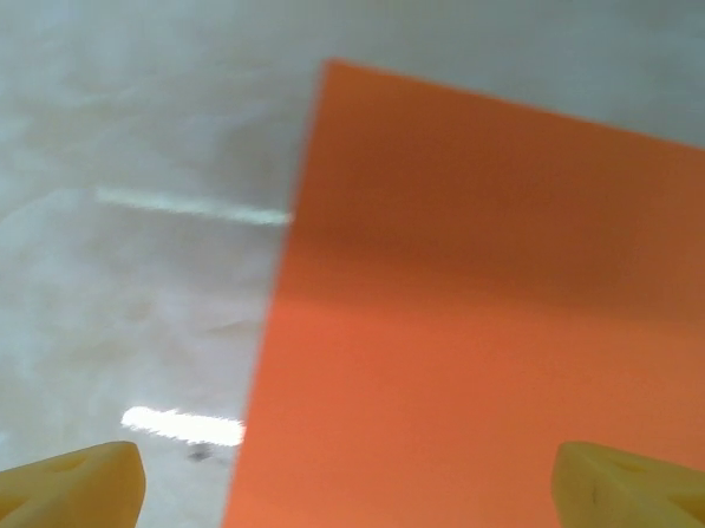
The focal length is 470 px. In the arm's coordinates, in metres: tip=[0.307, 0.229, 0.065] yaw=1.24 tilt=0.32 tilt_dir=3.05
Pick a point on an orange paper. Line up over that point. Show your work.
Orange paper: pixel (500, 292)
Going straight down, the gripper lands at: (361, 374)
Offset right in the image ≈ 0.042 m
Offset up in the image ≈ 0.027 m
Image right, in the arm's axes = (cos(yaw), sin(yaw)) = (cos(1.24), sin(1.24)) = (0.325, 0.946)
Image up, in the arm's axes = (-sin(yaw), cos(yaw)) = (-0.946, 0.325)
Move = offset right · image right + offset up · image up = 0.042 · (0.325, 0.946) + 0.027 · (-0.946, 0.325) = (-0.012, 0.049) m
Target = tip + move = (0.307, 0.229) + (-0.012, 0.049) = (0.295, 0.278) m
Distance to move = √((-0.012)² + 0.049²) = 0.050 m
Lined up to begin with (within 0.02 m)? 0.050 ≥ 0.02, so no
